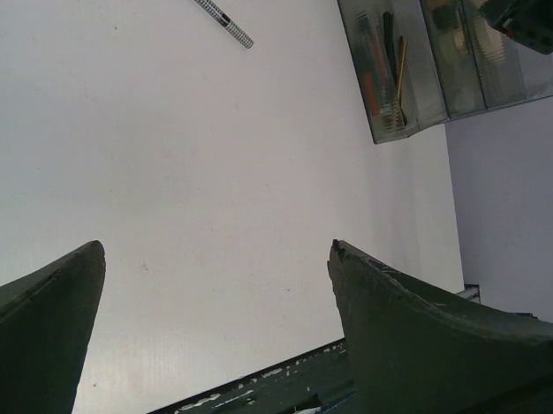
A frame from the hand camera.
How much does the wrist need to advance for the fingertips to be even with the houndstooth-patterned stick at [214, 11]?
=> About 296 mm.
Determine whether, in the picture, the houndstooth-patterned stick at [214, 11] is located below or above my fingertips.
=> Above.
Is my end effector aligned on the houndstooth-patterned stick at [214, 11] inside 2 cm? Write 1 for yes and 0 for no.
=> 0
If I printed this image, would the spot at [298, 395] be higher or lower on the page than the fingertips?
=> Lower.
